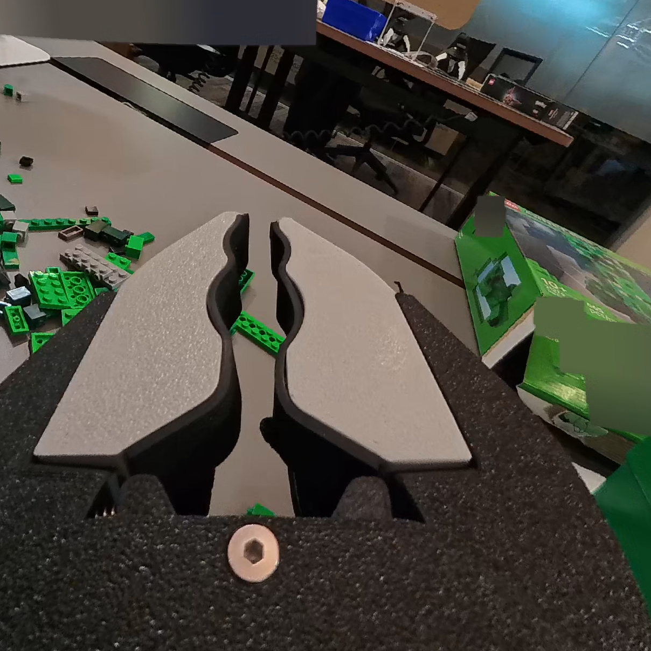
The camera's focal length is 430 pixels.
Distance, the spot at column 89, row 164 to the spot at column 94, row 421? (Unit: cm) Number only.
36.4

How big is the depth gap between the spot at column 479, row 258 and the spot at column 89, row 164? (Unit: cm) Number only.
14.8

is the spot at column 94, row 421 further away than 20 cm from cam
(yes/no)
No

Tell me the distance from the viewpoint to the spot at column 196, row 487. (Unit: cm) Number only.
19.9

